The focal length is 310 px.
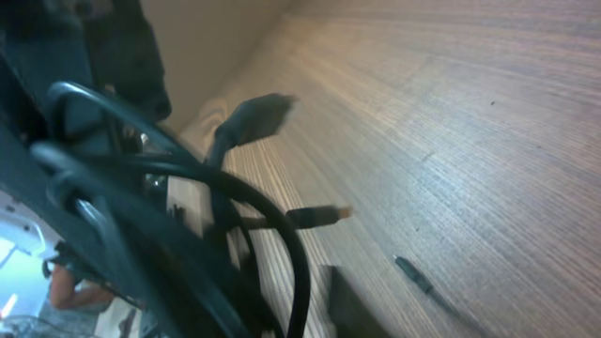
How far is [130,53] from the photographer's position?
0.434 feet

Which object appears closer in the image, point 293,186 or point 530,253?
point 530,253

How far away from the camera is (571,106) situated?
21.7 cm

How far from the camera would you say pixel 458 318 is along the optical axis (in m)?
0.20

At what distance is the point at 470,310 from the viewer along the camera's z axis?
19.5 cm

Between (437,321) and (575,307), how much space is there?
75mm

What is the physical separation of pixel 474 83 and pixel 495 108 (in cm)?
4.1

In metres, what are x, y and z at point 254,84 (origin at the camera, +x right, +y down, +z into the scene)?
(-0.097, -0.192, 0.694)

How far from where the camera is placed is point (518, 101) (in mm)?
245

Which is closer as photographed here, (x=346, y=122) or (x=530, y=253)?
(x=530, y=253)

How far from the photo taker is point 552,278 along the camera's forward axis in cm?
17.6

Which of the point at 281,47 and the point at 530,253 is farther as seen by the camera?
the point at 281,47

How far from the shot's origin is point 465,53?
311 mm

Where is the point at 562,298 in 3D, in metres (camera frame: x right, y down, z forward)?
(0.148, 0.073, 0.169)

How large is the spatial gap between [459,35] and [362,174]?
7.38 inches

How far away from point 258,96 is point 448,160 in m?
0.46

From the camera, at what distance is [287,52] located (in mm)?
658
